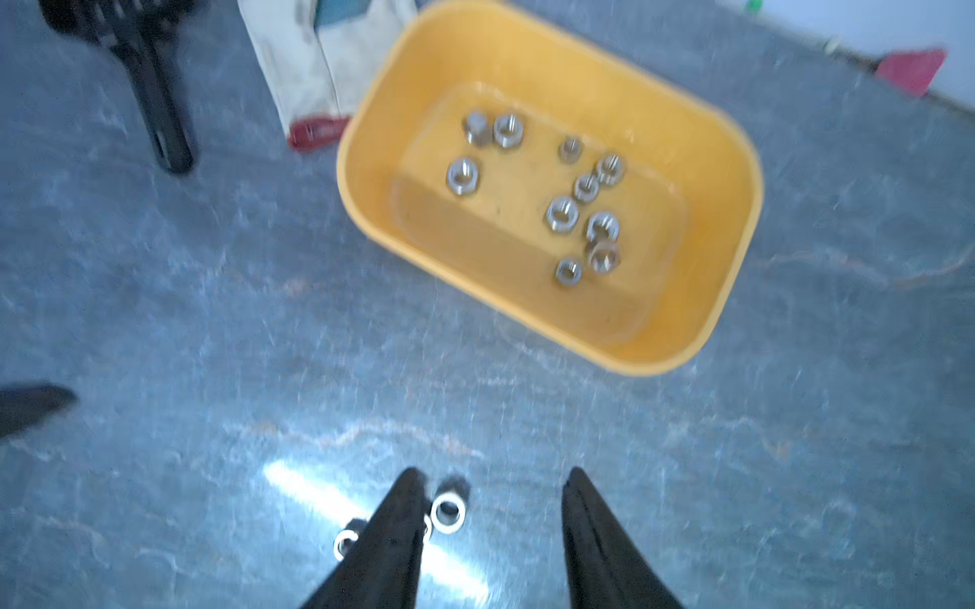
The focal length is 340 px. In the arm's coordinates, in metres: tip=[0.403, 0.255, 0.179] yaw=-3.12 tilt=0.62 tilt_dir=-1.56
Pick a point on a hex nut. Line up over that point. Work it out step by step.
Hex nut: at (563, 212)
Spot straight below the gripper: (488, 406)
Offset right in the picture: about 0.058 m
Offset up in the picture: about 0.139 m
Picture right, in the arm's axes = (cos(yaw), sin(yaw)) = (cos(-3.12), sin(-3.12)) = (-1.000, -0.022)
Picture up, in the arm's axes = (-sin(yaw), cos(yaw)) = (0.022, -1.000)
Move = offset right * picture right + offset up * picture up = 0.058 * (-1.000, -0.022) + 0.139 * (0.022, -1.000) = (-0.055, -0.140) m
New position = tip + move = (0.403, 0.255) + (-0.055, -0.140) = (0.348, 0.115) m
Length of the move = sqrt((-0.055)^2 + (-0.140)^2) = 0.150 m
Lined up already (within 0.02 m)? 0.150 >= 0.02, so no
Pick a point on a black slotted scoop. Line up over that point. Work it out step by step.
Black slotted scoop: at (117, 24)
Spot straight below the gripper: (488, 406)
Offset right in the picture: about -0.304 m
Offset up in the picture: about 0.278 m
Picture right, in the arm's axes = (cos(yaw), sin(yaw)) = (cos(-3.12), sin(-3.12)) = (-1.000, -0.022)
Picture up, in the arm's axes = (-sin(yaw), cos(yaw)) = (0.022, -1.000)
Move = offset right * picture right + offset up * picture up = -0.304 * (-1.000, -0.022) + 0.278 * (0.022, -1.000) = (0.310, -0.271) m
New position = tip + move = (0.403, 0.255) + (0.310, -0.271) = (0.713, -0.016) m
Length of the move = sqrt(0.310^2 + (-0.271)^2) = 0.412 m
Lined up already (within 0.02 m)? 0.412 >= 0.02, so no
